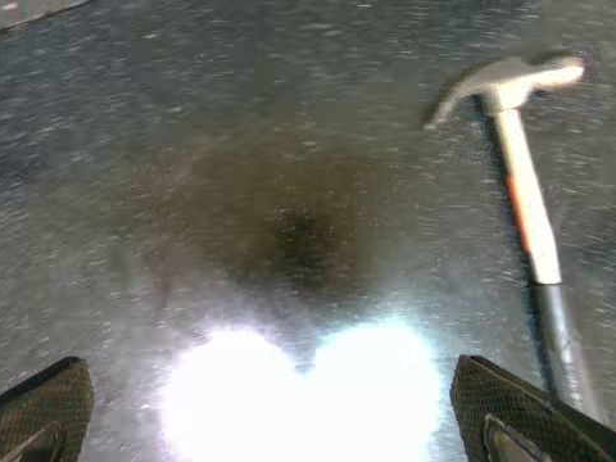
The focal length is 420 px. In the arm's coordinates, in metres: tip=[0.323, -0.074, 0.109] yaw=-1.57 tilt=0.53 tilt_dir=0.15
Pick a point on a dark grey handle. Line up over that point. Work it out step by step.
Dark grey handle: at (573, 384)
Where the gripper would land: (293, 303)
Offset right in the image ≈ 0.129 m
Offset up in the image ≈ -0.032 m
Image right, in the arm's axes = (cos(yaw), sin(yaw)) = (cos(-1.57), sin(-1.57)) = (0.001, -1.000)
Image up, in the arm's axes = (-sin(yaw), cos(yaw)) = (1.000, 0.001)
Move = offset right * image right + offset up * image up = 0.129 * (0.001, -1.000) + (-0.032) * (1.000, 0.001) = (-0.032, -0.129) m
New position = tip + move = (0.323, -0.074) + (-0.032, -0.129) = (0.291, -0.203) m
Distance to move = sqrt((-0.032)^2 + (-0.129)^2) = 0.133 m
Lined up already (within 0.02 m)? 0.133 >= 0.02, so no
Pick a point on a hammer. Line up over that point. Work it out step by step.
Hammer: at (503, 82)
Where the gripper would land: (293, 303)
Offset right in the image ≈ 0.090 m
Offset up in the image ≈ 0.101 m
Image right, in the arm's axes = (cos(yaw), sin(yaw)) = (cos(-1.57), sin(-1.57)) = (0.001, -1.000)
Image up, in the arm's axes = (-sin(yaw), cos(yaw)) = (1.000, 0.001)
Move = offset right * image right + offset up * image up = 0.090 * (0.001, -1.000) + 0.101 * (1.000, 0.001) = (0.101, -0.090) m
New position = tip + move = (0.323, -0.074) + (0.101, -0.090) = (0.424, -0.164) m
Distance to move = sqrt(0.101^2 + (-0.090)^2) = 0.135 m
Lined up already (within 0.02 m)? 0.135 >= 0.02, so no
